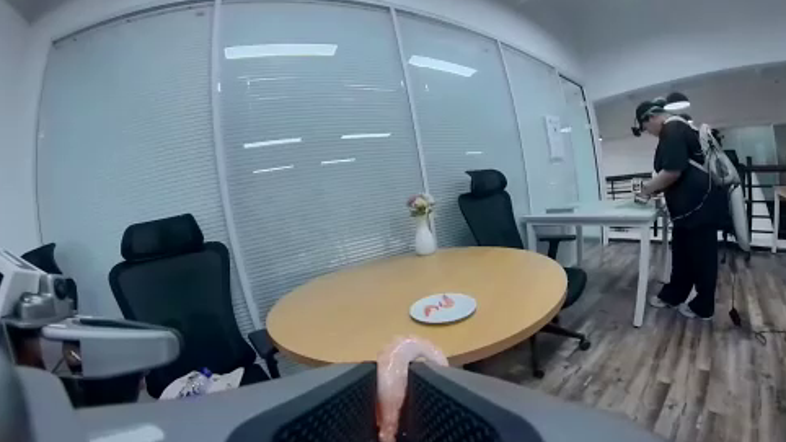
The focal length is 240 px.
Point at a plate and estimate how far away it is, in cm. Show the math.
Pixel: (442, 309)
Opposite edges: (410, 308), (475, 308)
Apparent span = 475 - 410 = 65 px
Physical span ≈ 15.2 cm
Depth = focal length * physical span / apparent span = 240 * 15.2 / 65 = 56.1 cm
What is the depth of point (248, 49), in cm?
100.5
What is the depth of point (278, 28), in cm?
105.5
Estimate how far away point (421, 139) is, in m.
1.471
